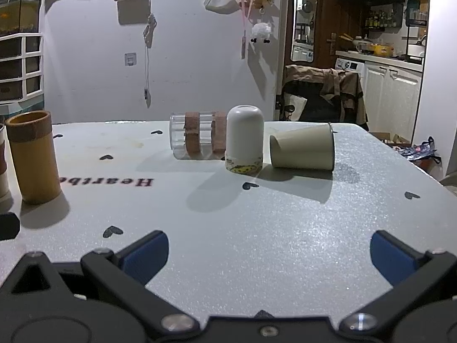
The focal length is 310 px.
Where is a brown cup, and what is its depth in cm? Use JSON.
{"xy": [28, 130], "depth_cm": 31.7}
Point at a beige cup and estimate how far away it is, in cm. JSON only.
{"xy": [306, 147], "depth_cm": 50.3}
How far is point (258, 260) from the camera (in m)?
0.311
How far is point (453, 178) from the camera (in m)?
1.687
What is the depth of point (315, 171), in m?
0.537
